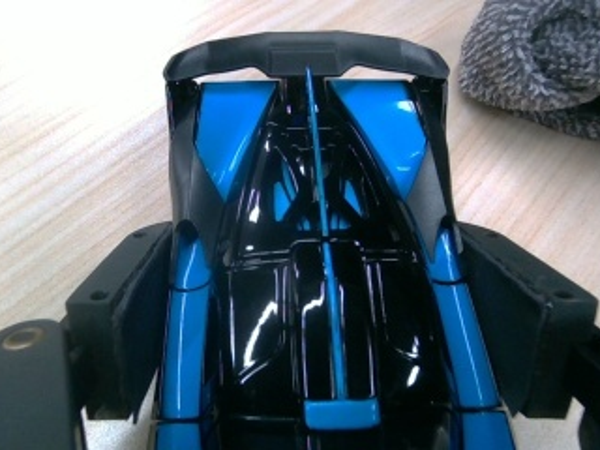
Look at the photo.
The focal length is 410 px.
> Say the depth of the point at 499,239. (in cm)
8.4 cm.
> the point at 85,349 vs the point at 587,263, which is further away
The point at 587,263.
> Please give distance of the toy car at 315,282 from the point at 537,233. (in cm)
8.2 cm.
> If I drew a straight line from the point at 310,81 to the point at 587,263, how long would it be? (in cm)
9.4 cm.
